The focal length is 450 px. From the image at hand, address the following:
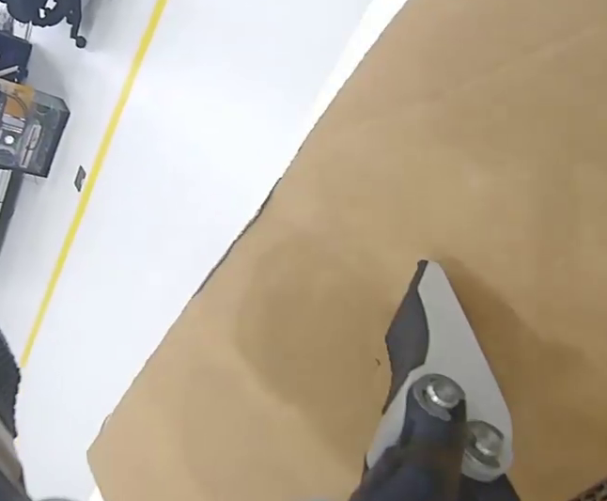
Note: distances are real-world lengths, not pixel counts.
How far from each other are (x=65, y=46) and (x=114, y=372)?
2246 millimetres

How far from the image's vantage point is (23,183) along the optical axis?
9.403 feet

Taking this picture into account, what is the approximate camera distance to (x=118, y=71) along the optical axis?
6.914ft

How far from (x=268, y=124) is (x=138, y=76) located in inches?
38.26

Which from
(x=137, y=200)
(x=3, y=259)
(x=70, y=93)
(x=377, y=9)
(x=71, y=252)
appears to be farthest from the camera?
(x=3, y=259)

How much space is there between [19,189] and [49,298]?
1.154 m

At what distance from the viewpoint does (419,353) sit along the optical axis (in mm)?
104

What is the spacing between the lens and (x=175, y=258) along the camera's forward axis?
158.4cm

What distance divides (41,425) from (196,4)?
2.201 m

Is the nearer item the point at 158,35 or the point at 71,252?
the point at 158,35

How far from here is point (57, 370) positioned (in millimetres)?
2104

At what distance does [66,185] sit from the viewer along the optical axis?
234.2 cm

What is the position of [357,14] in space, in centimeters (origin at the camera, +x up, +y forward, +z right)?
(60.8, 120.1, 13.9)

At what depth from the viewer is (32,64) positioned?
3175 mm

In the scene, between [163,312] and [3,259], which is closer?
[163,312]

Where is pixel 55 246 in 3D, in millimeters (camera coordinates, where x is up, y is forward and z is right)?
(20, 2315, -1384)

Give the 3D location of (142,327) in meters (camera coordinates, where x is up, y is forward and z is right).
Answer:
(-0.301, 1.659, -0.612)

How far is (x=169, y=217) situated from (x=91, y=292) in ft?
2.228

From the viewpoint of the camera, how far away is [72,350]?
202.5 centimetres

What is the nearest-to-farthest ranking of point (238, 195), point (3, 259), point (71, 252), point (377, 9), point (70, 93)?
point (377, 9) < point (238, 195) < point (71, 252) < point (70, 93) < point (3, 259)

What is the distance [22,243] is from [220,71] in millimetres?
2050

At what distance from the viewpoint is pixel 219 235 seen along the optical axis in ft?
4.741

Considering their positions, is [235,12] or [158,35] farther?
[158,35]
